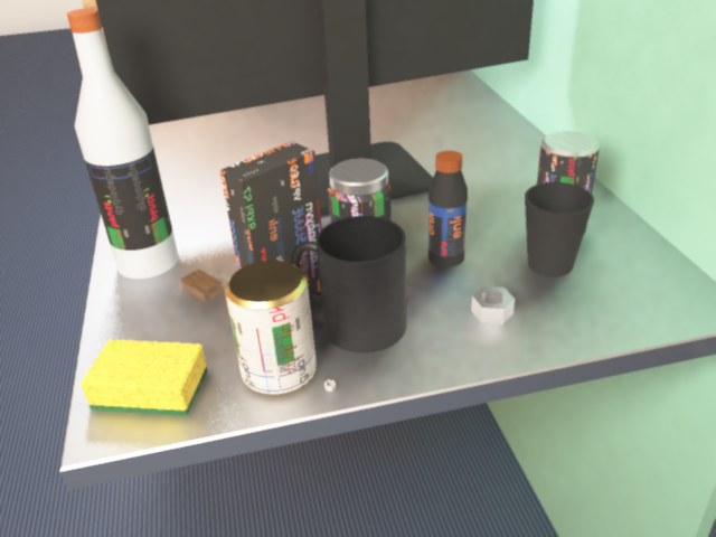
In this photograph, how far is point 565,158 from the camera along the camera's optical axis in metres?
0.79

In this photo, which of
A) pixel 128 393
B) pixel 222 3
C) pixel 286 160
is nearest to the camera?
pixel 128 393

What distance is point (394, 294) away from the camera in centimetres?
67.6

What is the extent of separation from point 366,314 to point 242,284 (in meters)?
0.13

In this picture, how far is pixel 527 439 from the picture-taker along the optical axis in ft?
4.68

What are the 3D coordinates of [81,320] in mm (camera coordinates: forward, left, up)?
(1993, 798, -150)

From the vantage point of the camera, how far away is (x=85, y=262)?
2.25m

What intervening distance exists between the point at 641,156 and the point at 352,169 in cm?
38.9

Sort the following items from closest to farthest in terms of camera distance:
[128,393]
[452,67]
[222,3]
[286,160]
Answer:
[128,393], [286,160], [222,3], [452,67]

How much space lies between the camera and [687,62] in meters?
0.76

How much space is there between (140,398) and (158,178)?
0.28m

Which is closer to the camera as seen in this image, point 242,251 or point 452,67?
point 242,251

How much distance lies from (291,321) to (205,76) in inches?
15.97

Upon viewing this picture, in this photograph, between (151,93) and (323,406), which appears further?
(151,93)

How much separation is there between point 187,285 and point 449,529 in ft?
2.78

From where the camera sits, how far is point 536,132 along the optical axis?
112.6 centimetres

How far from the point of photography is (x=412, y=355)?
696 mm

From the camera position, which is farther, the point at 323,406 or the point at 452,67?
the point at 452,67

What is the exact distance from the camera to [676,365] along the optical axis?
87.2cm

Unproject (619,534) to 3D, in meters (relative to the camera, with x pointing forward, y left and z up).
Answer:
(1.100, -0.416, -0.423)

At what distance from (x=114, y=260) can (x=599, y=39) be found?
68.7 centimetres

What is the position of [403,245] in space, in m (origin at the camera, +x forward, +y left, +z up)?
(0.662, -0.043, 0.022)

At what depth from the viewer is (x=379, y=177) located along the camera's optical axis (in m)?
0.71
